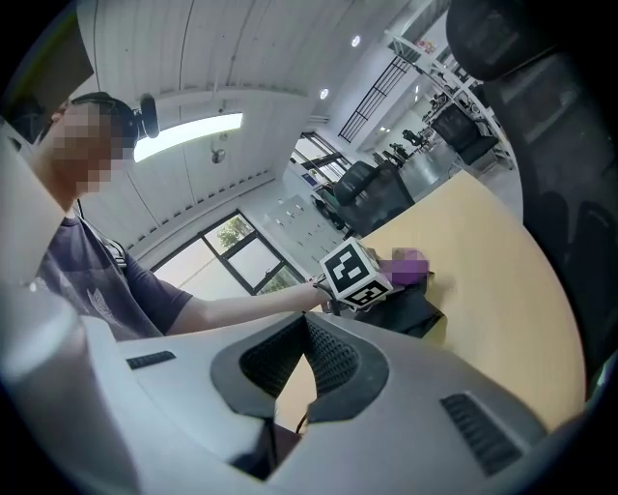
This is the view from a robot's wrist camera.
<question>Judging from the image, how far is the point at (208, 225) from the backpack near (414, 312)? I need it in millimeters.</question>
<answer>3174 millimeters</answer>
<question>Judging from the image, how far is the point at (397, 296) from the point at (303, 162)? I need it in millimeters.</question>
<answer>4675 millimeters</answer>
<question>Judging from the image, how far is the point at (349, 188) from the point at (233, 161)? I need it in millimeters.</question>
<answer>2238 millimeters</answer>
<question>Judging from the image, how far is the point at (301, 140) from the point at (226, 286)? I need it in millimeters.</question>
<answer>5027 millimeters</answer>
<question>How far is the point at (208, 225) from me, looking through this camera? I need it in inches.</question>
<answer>100.0 inches</answer>
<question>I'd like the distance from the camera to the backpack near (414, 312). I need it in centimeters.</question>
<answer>20.3 centimeters</answer>
